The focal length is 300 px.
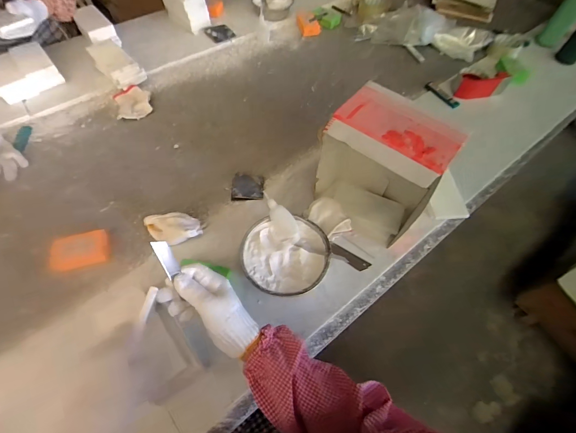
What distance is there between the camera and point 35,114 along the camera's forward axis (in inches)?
31.48

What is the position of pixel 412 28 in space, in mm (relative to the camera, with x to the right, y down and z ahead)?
(421, -636, 1026)

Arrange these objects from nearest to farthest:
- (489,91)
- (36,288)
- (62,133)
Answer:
(36,288)
(62,133)
(489,91)

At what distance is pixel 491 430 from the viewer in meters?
1.322

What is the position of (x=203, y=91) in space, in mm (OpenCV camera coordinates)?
(-246, -364, 880)

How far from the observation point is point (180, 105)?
2.785 ft

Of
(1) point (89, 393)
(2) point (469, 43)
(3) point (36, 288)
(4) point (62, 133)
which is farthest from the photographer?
(2) point (469, 43)

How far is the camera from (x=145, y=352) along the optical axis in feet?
1.353

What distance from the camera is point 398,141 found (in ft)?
1.442

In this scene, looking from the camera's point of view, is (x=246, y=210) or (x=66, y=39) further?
(x=66, y=39)

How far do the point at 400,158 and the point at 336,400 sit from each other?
1.084ft

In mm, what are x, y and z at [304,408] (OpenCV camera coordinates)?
(21, 237, 372)

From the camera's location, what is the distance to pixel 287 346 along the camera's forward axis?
1.302 feet

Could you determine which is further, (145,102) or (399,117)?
(145,102)

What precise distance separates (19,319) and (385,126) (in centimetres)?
69.9

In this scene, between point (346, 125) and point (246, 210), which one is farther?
point (246, 210)

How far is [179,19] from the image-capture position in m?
1.018

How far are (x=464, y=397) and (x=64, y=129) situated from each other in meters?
1.782

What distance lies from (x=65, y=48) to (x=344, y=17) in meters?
0.959

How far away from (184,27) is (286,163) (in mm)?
668

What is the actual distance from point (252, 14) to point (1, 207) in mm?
987

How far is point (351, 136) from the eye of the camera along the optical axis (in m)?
0.454

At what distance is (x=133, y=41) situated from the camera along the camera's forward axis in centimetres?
107.3
